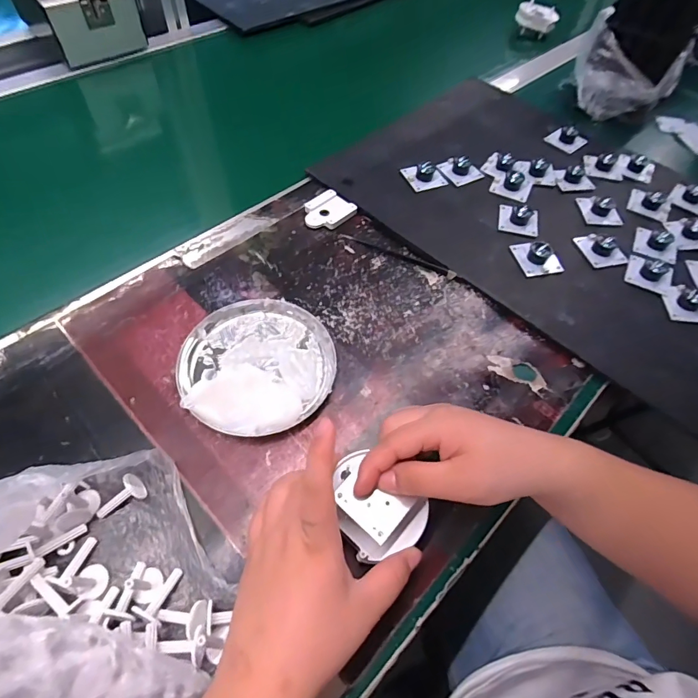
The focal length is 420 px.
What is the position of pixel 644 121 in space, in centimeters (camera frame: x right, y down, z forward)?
(44.1, -33.9, 63.1)

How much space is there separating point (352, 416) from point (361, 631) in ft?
0.51

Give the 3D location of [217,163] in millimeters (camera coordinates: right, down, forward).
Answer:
(-301, -426, 971)

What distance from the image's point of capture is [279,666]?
0.20m

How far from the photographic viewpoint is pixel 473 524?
0.992 ft

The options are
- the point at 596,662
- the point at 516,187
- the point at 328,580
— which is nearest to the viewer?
the point at 328,580

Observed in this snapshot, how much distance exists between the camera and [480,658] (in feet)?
1.45

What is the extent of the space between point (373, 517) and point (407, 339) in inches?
6.88

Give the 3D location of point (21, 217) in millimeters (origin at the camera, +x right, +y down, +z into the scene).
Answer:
(-580, -232, 748)

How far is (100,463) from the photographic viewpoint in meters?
0.27

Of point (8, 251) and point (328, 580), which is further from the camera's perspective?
point (8, 251)

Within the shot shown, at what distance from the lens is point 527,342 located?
1.294ft

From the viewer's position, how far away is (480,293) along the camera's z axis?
16.49 inches

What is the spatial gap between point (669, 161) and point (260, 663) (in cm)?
75.2

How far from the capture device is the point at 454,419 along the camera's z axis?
263 mm

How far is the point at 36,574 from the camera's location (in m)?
0.26

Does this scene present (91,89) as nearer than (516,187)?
No

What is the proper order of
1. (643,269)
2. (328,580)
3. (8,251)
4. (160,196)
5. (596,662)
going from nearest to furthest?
(328,580) < (596,662) < (643,269) < (8,251) < (160,196)

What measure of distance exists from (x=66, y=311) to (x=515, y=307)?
1.372 ft

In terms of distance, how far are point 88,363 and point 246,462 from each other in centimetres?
16.5

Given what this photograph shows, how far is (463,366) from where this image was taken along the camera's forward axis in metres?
0.38

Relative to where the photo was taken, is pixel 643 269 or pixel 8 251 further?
pixel 8 251

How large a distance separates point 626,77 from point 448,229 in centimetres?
38.8
